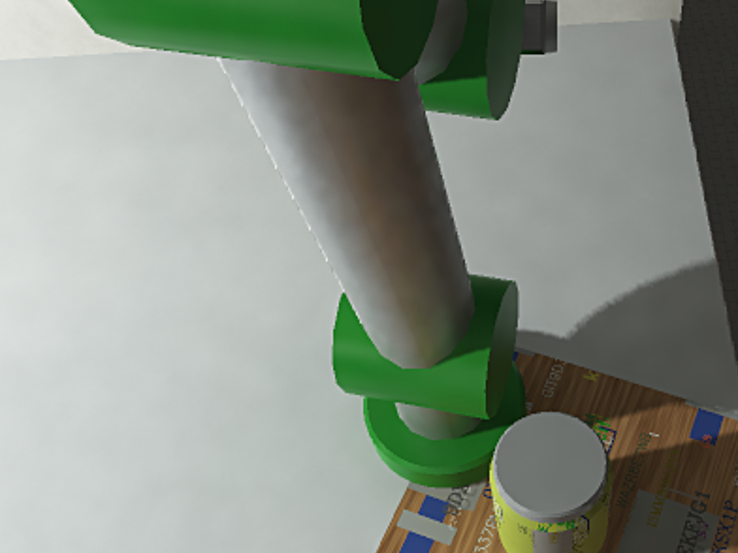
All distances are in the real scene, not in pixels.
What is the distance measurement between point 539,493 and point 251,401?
315 millimetres

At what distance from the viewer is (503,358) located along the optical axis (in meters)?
0.676

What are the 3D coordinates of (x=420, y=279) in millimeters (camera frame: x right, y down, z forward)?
(31, 2, 533)

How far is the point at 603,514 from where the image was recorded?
62.8 cm

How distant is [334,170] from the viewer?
1.422 ft

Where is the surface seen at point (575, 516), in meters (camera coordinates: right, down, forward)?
(0.138, 0.161, 0.600)

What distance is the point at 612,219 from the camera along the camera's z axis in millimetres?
882

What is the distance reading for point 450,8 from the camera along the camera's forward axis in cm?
50.1

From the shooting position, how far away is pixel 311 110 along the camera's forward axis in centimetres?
39.6

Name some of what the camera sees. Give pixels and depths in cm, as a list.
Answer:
- jar (552,491): 60.4 cm

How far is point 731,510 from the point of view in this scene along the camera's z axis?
68.9cm

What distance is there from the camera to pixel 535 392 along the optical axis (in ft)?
2.573
